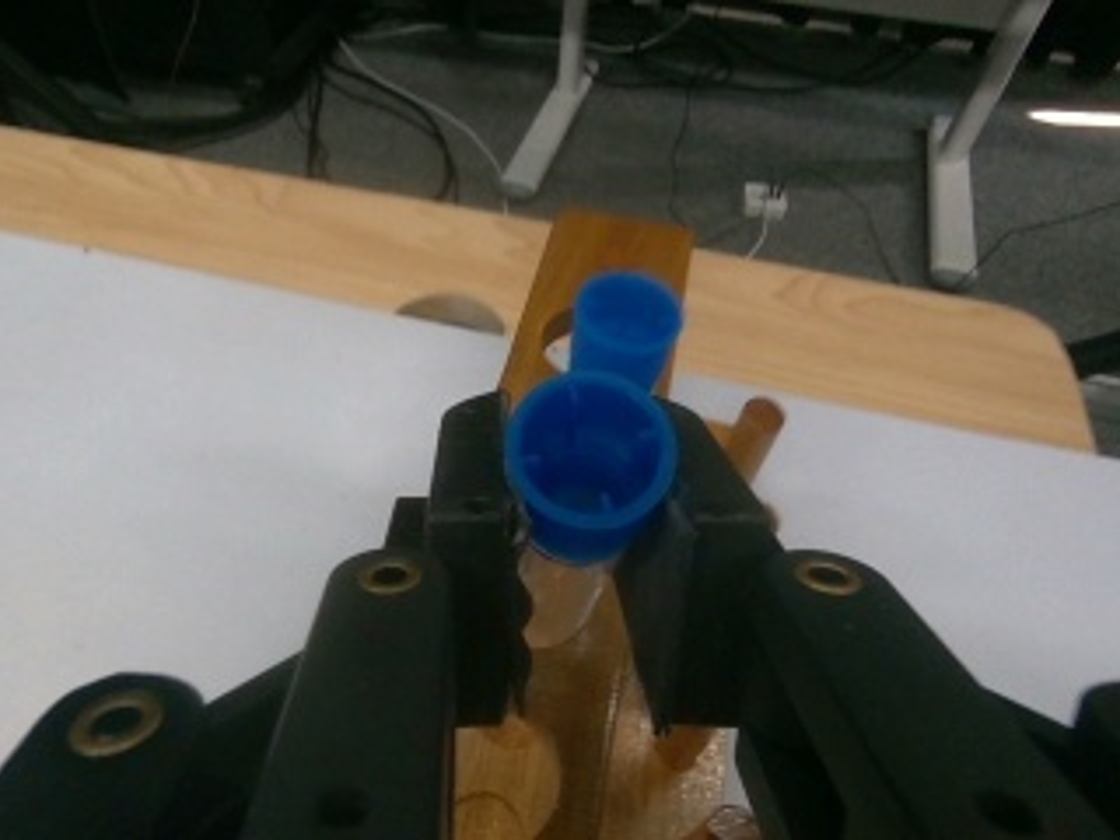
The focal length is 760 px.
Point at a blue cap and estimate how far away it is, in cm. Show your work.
Pixel: (589, 439)
Edge pixels: (589, 376), (589, 561)
Size in pixels = 561 - 376 = 185 px
True size ≈ 2.1 cm
Depth = focal length × true size / size in pixels = 760 × 2.1 / 185 = 8.6 cm
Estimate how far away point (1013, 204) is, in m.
1.398
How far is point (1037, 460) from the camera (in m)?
0.251
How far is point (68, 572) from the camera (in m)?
0.223
